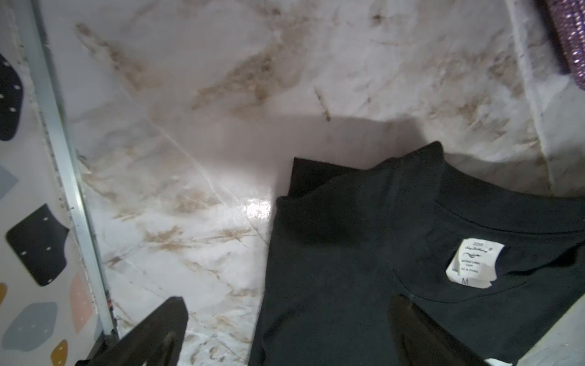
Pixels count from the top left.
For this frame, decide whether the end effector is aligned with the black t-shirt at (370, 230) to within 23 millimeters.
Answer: no
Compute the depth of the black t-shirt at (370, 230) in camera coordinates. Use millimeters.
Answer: 111 millimeters
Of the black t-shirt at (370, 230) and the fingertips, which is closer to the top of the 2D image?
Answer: the black t-shirt at (370, 230)
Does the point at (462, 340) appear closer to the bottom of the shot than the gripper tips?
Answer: yes
